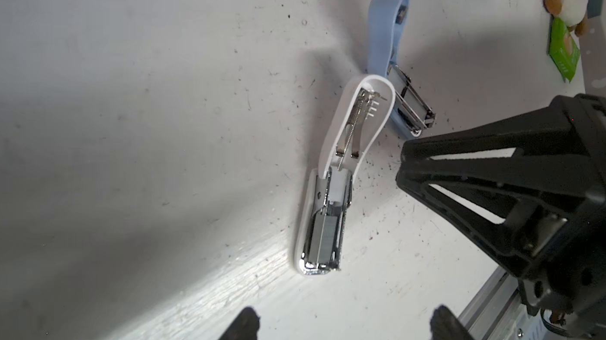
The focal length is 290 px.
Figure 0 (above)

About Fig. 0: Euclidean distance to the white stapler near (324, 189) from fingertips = 76 millimeters
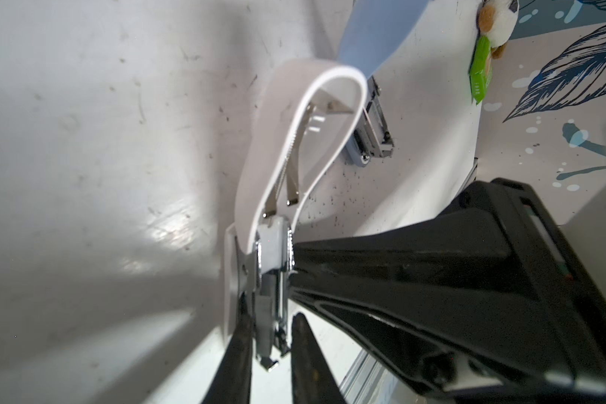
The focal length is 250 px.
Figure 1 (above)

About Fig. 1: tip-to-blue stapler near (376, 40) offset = right 35 millimeters, then up 89 millimeters, then forward 29 millimeters
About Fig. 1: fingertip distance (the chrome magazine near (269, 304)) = 7 millimeters
